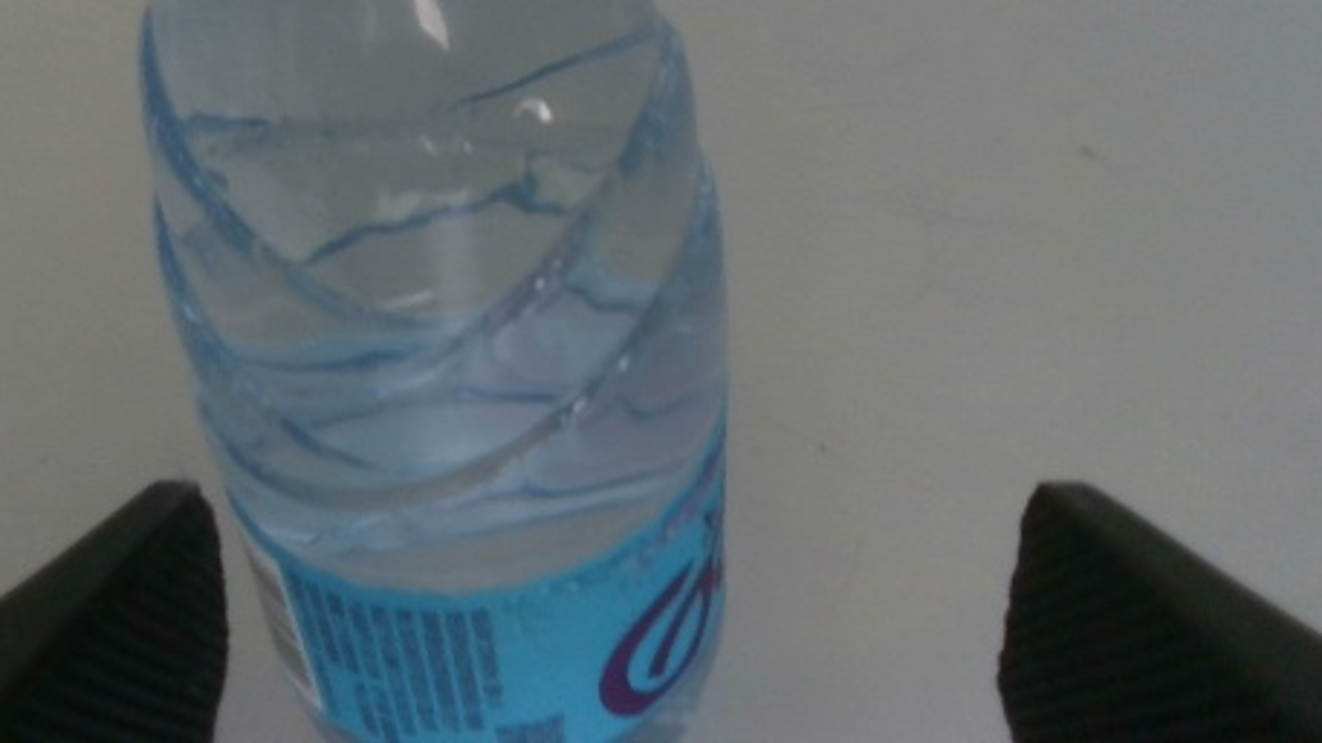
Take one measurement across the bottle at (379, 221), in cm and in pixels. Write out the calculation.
Real size ≈ 12.5 cm
Endpoints: (156, 230), (714, 210)
Size in the image = √((714 - 156)² + (230 - 210)²) = 558 px
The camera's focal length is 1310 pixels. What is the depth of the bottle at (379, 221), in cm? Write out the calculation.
Depth = focal length · real size / size in the image = 1310 · 12.5 / 558 = 29.3 cm
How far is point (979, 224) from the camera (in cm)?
28.3
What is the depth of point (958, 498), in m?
0.228
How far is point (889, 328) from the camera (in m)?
0.261
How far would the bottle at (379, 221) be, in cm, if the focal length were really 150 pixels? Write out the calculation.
Depth = focal length · real size / size in the image = 150 · 12.5 / 558 = 3.4 cm
